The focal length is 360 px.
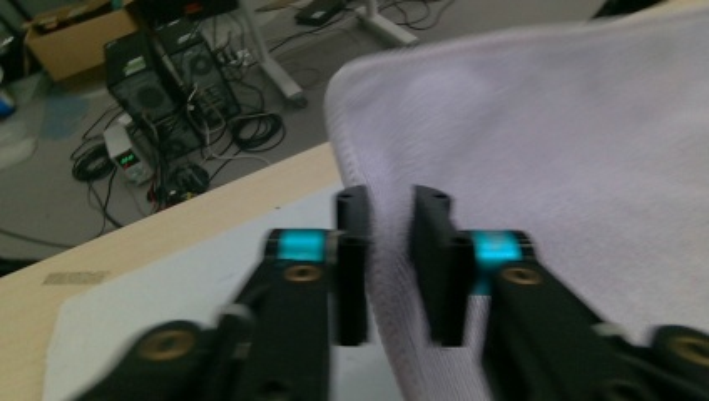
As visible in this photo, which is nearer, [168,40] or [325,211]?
[325,211]

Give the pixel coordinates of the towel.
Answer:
(542, 126)

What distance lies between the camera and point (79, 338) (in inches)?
10.70

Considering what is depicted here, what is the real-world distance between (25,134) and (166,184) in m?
1.22

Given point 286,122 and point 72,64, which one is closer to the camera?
point 286,122

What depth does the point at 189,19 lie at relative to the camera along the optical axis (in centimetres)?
152.1

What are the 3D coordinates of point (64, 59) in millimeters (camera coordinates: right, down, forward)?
(-1676, -817, 2077)

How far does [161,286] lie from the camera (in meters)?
0.29

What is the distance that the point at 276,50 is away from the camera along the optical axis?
1898 mm

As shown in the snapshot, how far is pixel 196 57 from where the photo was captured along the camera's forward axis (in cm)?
138.8

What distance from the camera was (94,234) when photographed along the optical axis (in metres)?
1.33

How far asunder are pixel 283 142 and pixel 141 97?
1.744 feet

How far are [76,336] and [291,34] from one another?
6.528 feet

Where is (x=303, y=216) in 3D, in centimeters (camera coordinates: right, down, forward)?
(-4.4, 1.3, 30.8)

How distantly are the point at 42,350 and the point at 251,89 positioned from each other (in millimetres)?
1571

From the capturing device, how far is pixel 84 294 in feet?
0.98

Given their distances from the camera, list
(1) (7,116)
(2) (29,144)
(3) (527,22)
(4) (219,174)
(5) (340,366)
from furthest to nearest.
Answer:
1. (1) (7,116)
2. (2) (29,144)
3. (3) (527,22)
4. (4) (219,174)
5. (5) (340,366)

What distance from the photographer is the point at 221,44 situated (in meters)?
2.00
